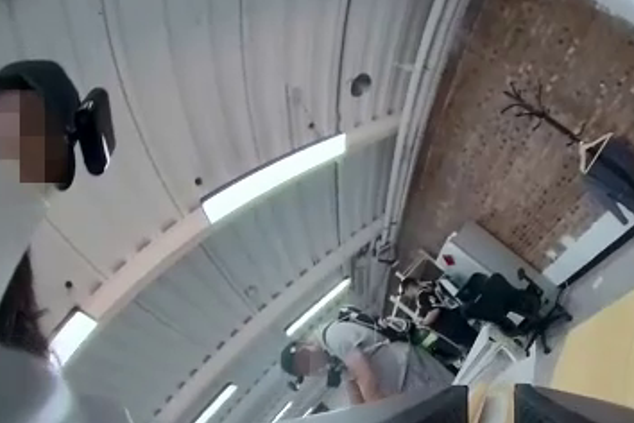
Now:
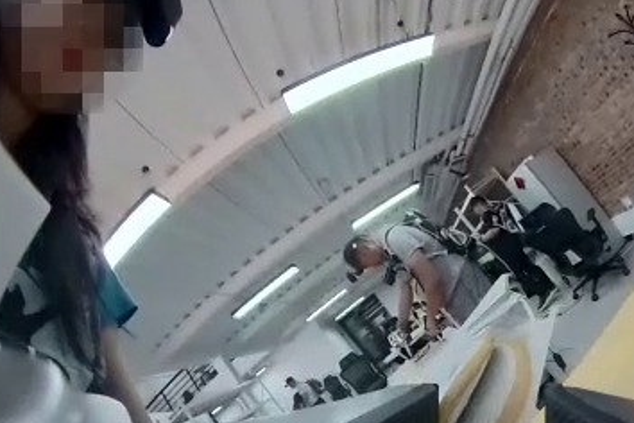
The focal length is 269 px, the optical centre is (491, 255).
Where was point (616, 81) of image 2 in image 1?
[516, 150]
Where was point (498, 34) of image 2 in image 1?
[404, 126]
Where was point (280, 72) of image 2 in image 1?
[198, 181]
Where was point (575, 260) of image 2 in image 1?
[519, 320]
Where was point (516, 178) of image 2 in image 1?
[445, 255]
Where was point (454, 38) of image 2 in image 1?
[363, 134]
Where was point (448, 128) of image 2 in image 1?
[370, 219]
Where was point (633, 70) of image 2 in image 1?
[528, 138]
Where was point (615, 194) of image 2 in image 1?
[539, 250]
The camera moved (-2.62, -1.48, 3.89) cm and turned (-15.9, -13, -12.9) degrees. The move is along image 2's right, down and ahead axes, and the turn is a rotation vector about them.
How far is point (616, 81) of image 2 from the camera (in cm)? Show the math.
In image 1: (516, 150)
Lens distortion: too large to triangulate
Depth: about 211.9 cm
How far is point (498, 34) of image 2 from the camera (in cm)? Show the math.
In image 1: (404, 126)
Lens distortion: too large to triangulate
Depth: about 219.4 cm
